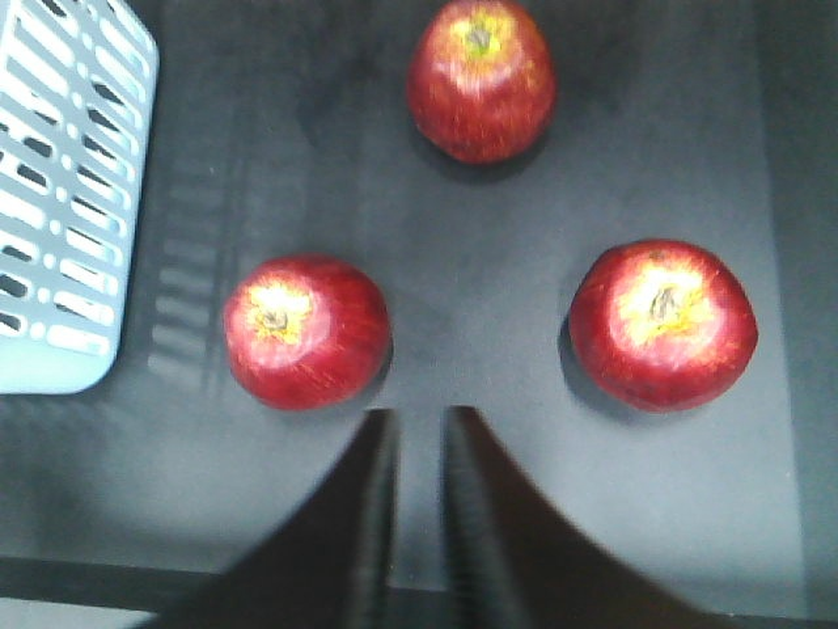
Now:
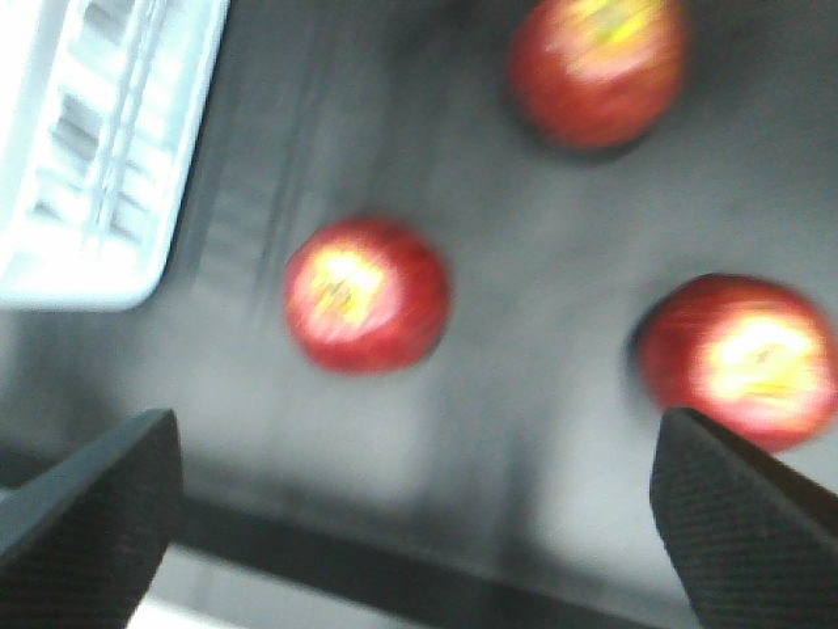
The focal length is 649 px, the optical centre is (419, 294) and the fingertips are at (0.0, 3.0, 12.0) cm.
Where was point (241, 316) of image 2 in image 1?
[198, 381]
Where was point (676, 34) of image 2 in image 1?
[538, 40]
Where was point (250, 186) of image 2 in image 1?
[192, 257]
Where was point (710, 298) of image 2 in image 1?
[612, 261]
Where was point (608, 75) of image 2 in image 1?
[489, 83]
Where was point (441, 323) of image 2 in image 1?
[385, 344]
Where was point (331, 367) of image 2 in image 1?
[284, 400]
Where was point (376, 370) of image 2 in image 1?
[326, 396]
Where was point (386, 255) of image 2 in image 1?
[311, 281]
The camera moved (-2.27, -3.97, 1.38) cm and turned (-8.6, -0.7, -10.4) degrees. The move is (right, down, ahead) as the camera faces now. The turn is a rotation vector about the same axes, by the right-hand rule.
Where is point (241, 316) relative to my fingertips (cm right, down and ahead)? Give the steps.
Same point in image 1: (198, 381)
Lens distortion: small
Corrected for the turn = (198, 381) rotated by (8.6, 0.7, 10.4) degrees = (205, 243)
Disparity in y = 243 - 316 = -73 px
Pixels from centre = 243 - 294 = -51 px
Depth = (focal length * move down - pixels from centre * move ahead) / disparity = (649 * (-3.97) - (-51) * 1.38) / (-73) = (-2576.53 - (-70.38)) / (-73) = -2506.15 / (-73) = 34.3 cm
Right of the camera = (x - centre x) * depth / focal length = (241 - 419) * 34.3 / 649 = -9.4 cm
Down from the camera = (y - centre y) * depth / focal length = (316 - 294) * 34.3 / 649 = 1.2 cm
Offset = (right, down, depth) - fingertips = (-9.4, 1.2, 34.3) - (0.0, 3.0, 12.0) = (-9.4, -1.8, 22.3) cm
Between the fingers? no
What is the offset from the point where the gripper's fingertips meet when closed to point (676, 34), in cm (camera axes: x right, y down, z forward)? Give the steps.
Same point in image 1: (538, 40)
Lens distortion: small
Corrected for the turn = (538, 40) rotated by (8.6, 0.7, 10.4) degrees = (612, -51)
Disparity in y = -51 - 34 = -85 px
Pixels from centre = -51 - 294 = -345 px
Depth = (focal length * move down - pixels from centre * move ahead) / disparity = (649 * (-3.97) - (-345) * 1.38) / (-85) = (-2576.53 - (-476.1)) / (-85) = -2100.43 / (-85) = 24.7 cm
Right of the camera = (x - centre x) * depth / focal length = (676 - 419) * 24.7 / 649 = 9.8 cm
Down from the camera = (y - centre y) * depth / focal length = (34 - 294) * 24.7 / 649 = -9.9 cm
Offset = (right, down, depth) - fingertips = (9.8, -9.9, 24.7) - (0.0, 3.0, 12.0) = (9.8, -12.9, 12.7) cm
Between the fingers? no
